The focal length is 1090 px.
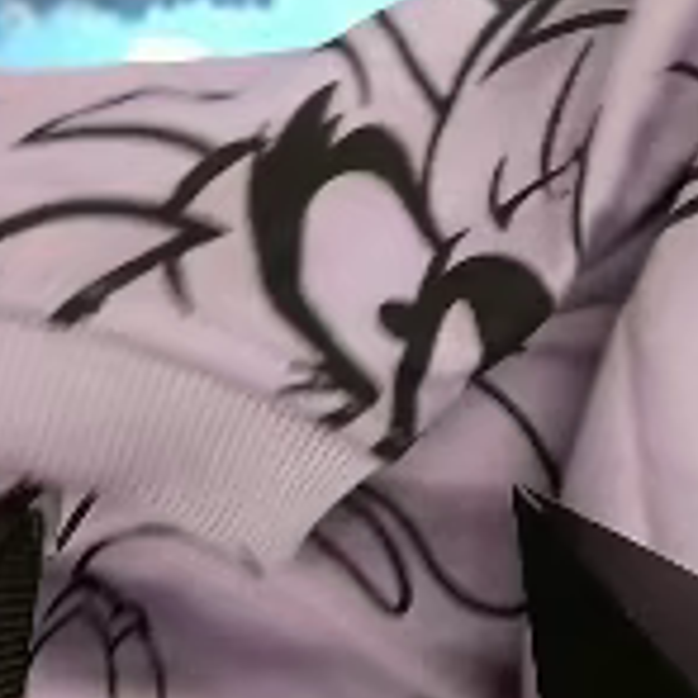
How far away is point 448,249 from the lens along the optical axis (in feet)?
0.597

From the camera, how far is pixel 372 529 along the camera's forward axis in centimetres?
19.1

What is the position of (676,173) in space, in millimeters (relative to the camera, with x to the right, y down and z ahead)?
(53, -28, 182)

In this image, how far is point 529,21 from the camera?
0.607 ft

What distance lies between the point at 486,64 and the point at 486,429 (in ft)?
0.203

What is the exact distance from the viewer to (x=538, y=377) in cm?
19.1

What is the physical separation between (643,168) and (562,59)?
0.023 metres

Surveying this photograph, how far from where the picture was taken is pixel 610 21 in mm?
184

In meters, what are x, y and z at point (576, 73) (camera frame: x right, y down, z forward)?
(0.038, -0.046, 0.185)

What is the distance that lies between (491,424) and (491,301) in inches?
0.93

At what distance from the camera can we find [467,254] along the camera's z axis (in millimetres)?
182

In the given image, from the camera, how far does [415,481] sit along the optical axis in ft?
0.629

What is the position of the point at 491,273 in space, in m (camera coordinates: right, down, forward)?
(0.023, -0.012, 0.182)

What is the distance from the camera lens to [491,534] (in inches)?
7.51

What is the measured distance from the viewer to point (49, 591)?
0.177 meters
